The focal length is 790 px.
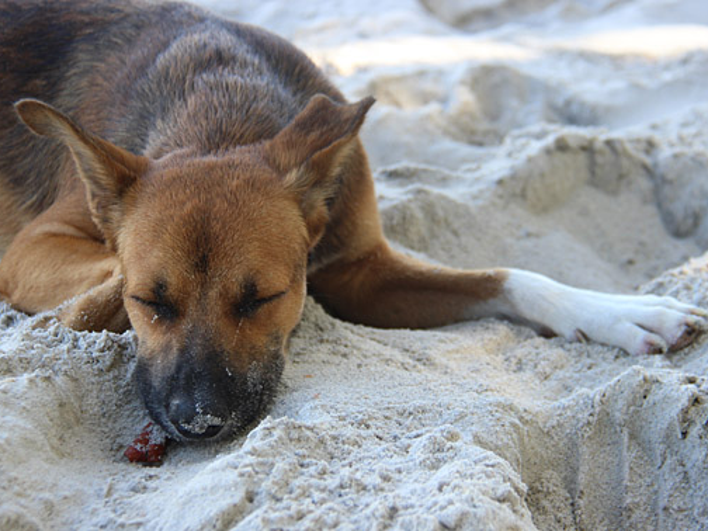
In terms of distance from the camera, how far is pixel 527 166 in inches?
185

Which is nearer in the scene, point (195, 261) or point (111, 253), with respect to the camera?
point (195, 261)

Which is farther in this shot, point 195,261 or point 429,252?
point 429,252

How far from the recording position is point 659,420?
7.79 ft

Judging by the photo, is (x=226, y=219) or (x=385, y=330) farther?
(x=385, y=330)

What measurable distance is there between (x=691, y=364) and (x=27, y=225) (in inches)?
111

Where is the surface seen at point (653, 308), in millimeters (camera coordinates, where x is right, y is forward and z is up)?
(1174, 3094, -168)

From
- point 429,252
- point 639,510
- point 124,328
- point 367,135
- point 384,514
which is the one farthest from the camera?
point 367,135

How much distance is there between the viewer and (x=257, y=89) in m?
3.24

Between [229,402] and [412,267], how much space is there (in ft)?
4.87

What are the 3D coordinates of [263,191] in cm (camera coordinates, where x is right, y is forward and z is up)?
(-30, 266, 25)

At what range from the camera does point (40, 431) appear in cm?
203

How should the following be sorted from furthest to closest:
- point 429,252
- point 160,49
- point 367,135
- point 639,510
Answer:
point 367,135, point 429,252, point 160,49, point 639,510

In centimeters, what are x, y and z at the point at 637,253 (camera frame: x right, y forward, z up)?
(160, 447, 7)

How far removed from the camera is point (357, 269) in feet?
11.5

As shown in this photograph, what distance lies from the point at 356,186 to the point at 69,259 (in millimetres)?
1207

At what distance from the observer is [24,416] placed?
205 centimetres

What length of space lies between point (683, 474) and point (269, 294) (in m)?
1.35

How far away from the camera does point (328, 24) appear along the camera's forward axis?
7665 mm

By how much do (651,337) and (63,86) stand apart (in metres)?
2.82

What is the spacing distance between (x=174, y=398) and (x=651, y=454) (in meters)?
1.41

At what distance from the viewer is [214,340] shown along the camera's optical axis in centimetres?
239

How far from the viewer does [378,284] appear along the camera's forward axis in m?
3.56
